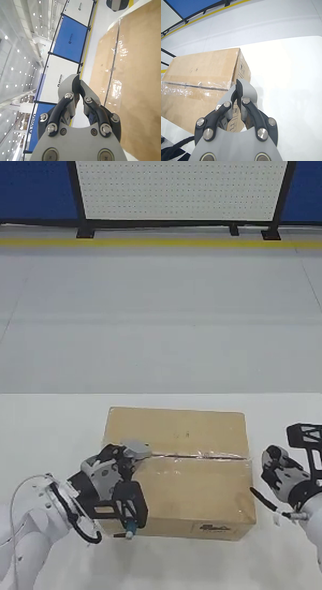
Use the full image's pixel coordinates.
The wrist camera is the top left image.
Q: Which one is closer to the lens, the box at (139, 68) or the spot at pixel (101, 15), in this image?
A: The box at (139, 68) is the nearer one.
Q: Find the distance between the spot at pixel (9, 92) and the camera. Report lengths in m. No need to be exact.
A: Estimated at 9.02 meters.
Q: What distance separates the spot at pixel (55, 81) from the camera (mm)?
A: It's about 2201 millimeters away.
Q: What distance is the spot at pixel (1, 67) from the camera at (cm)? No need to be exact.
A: 746 centimeters or so.
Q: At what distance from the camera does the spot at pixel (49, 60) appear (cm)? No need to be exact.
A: Estimated at 214 centimeters.
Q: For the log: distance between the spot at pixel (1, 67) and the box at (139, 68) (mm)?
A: Around 11655 millimeters, point to point.
